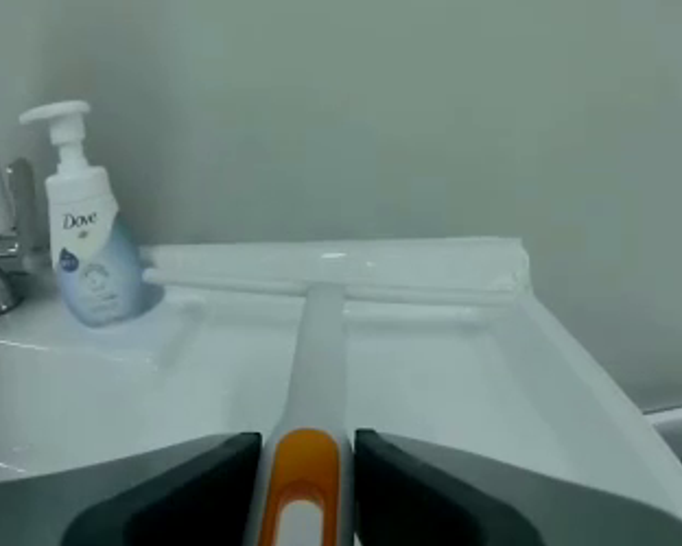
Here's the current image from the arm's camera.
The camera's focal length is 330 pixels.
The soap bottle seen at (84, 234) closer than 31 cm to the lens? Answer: Yes.
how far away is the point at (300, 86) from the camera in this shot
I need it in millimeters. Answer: About 334 mm.
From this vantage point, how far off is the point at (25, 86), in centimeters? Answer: About 32.0 cm.
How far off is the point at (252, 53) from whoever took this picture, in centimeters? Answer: About 32.0 cm.
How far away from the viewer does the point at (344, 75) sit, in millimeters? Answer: About 329 mm.
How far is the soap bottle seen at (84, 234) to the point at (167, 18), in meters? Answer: About 0.300 m.
